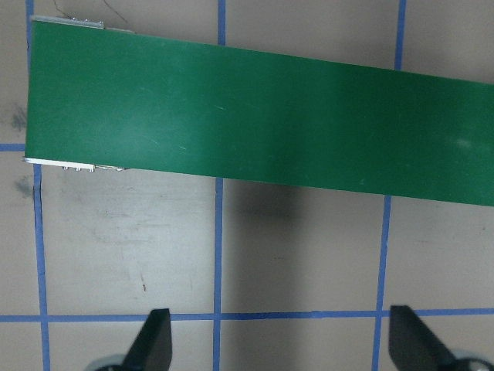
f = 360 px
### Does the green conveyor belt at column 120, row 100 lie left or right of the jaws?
left

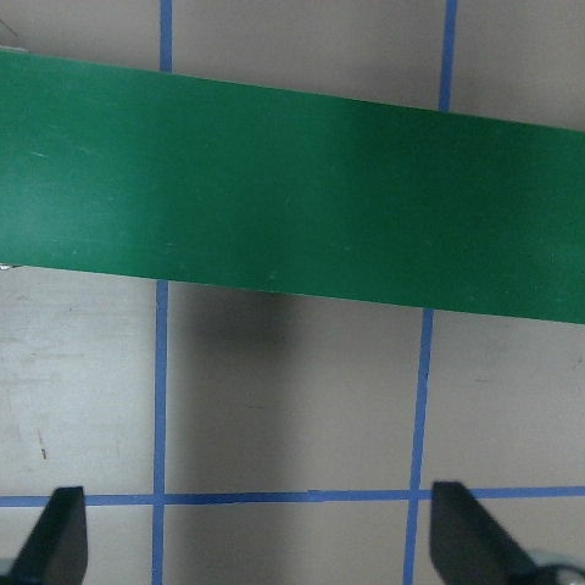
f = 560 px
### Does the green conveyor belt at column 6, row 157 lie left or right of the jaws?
left

